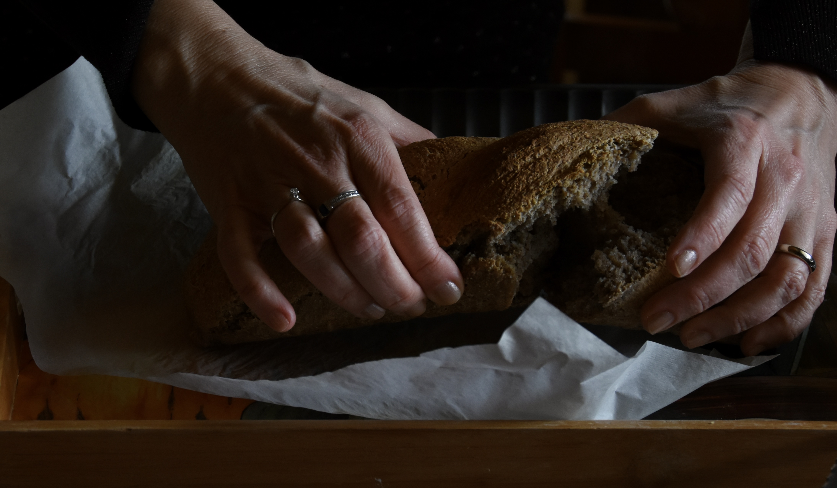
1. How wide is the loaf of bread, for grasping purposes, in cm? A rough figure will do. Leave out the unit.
9
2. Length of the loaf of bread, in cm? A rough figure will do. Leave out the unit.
27
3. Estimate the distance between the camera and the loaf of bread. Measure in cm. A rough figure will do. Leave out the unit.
50
